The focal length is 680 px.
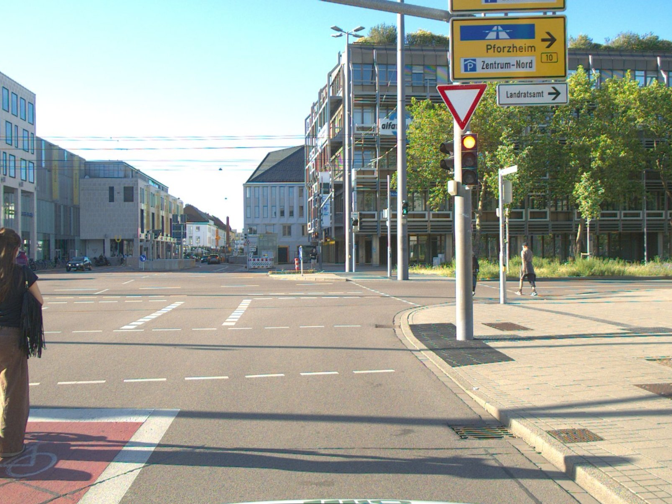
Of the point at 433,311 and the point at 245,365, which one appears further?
the point at 433,311

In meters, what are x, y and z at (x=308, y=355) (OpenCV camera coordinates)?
(-0.39, 1.40, 9.63)

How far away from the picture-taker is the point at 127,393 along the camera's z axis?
7.10 metres

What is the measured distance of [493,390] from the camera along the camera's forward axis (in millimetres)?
7281

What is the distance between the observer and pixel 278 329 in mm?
12805

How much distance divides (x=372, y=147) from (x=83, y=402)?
203ft

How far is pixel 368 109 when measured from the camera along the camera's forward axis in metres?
67.3

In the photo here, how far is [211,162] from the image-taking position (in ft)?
110

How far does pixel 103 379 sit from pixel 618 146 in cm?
5449

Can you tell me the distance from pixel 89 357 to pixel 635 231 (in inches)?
2928

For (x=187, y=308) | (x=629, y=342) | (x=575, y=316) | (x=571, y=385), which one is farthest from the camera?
(x=187, y=308)

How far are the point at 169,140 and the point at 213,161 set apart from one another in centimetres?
236

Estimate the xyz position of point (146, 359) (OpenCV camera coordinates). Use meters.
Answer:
(-2.60, 1.41, 9.28)

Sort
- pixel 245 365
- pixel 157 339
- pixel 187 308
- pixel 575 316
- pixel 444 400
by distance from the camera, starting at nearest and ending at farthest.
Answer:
pixel 444 400 → pixel 245 365 → pixel 157 339 → pixel 575 316 → pixel 187 308

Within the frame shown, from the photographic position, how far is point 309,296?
21223mm

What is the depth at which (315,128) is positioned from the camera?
7956 centimetres

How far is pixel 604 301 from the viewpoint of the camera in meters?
18.3

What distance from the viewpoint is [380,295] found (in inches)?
849

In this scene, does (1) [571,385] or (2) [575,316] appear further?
(2) [575,316]

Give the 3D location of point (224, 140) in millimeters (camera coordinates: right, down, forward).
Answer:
(-5627, -5373, 33965)

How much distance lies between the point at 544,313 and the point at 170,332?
8.19 m

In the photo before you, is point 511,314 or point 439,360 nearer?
point 439,360

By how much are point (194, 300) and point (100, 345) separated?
913 cm
